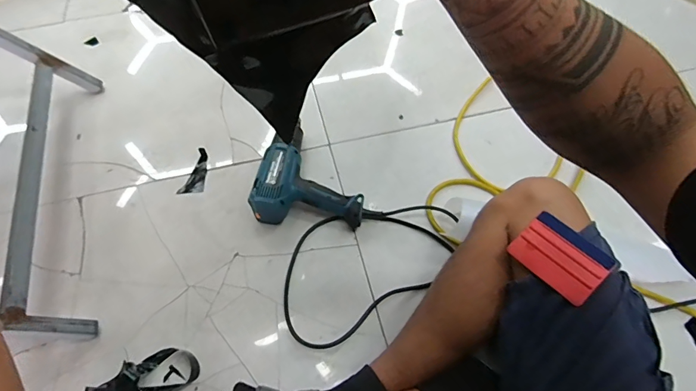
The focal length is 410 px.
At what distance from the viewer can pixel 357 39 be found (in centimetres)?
88.6

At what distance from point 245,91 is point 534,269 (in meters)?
0.39

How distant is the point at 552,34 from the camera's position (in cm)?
21.6

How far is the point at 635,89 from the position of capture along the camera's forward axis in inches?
9.31

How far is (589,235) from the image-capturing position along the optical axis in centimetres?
52.5

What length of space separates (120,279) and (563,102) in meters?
0.73

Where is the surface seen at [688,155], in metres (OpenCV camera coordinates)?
(0.200, -0.023, 0.243)

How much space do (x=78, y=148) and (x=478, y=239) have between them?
831 millimetres

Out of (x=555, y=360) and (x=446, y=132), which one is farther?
(x=446, y=132)

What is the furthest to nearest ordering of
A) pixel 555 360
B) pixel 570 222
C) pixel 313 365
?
1. pixel 313 365
2. pixel 570 222
3. pixel 555 360

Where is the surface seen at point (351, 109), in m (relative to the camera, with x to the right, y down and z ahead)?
(0.008, -0.187, 0.907)

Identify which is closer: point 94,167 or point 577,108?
point 577,108

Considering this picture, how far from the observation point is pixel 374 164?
33.04 inches

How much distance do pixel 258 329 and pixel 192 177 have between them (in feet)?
1.12

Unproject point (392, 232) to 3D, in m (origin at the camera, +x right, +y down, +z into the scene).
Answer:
(0.080, 0.067, 0.744)

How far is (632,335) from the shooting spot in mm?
477

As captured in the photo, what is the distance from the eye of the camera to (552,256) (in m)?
0.50

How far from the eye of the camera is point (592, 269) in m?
0.48

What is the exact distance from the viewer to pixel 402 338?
0.57 m

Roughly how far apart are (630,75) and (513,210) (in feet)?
1.07

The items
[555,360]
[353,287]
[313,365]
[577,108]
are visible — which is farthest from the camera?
[353,287]

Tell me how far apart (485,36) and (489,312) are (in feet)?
1.32

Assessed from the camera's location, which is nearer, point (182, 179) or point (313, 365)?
point (313, 365)
